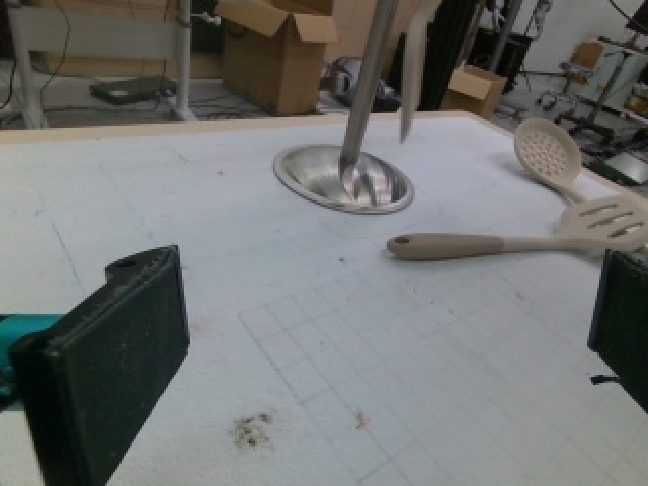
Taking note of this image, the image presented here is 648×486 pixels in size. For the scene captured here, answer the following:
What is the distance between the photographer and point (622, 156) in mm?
2936

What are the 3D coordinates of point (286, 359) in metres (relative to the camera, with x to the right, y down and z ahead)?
(-0.021, 0.067, 0.253)

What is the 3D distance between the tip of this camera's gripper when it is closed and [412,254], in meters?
0.244

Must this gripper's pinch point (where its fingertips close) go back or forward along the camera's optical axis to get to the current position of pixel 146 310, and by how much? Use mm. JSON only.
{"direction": "back", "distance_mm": 41}

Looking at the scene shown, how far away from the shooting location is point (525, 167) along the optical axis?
0.565 m

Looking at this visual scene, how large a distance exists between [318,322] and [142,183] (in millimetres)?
205

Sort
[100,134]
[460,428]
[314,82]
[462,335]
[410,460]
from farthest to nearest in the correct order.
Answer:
[314,82]
[100,134]
[462,335]
[460,428]
[410,460]

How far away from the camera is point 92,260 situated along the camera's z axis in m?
0.289

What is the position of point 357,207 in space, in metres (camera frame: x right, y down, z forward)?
(0.032, -0.033, 0.409)

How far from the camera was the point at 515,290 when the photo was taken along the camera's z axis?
35.5 centimetres

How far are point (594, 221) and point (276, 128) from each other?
1.217ft

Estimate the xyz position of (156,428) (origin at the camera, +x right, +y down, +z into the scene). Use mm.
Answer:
(-77, 85, 205)

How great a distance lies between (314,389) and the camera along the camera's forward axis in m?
0.239

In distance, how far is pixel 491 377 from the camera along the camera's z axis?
10.63 inches

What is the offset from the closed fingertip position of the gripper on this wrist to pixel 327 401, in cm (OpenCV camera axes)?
(-1.3, 7.7, 12.1)

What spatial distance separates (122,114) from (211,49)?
2.459ft

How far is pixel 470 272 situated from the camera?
36.2 centimetres

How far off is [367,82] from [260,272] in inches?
8.24

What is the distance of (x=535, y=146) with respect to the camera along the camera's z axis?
583mm

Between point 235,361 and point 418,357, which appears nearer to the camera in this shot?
point 235,361

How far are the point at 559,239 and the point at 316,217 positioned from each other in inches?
9.46

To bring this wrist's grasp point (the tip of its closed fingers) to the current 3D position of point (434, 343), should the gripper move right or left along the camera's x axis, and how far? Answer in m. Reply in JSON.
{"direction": "right", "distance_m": 0.058}

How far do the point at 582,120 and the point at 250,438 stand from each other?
3914 millimetres

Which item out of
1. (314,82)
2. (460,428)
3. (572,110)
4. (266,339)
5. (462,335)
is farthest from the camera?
(572,110)

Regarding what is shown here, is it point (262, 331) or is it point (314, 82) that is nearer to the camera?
point (262, 331)

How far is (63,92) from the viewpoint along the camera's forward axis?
6.779 ft

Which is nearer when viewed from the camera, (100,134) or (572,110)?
(100,134)
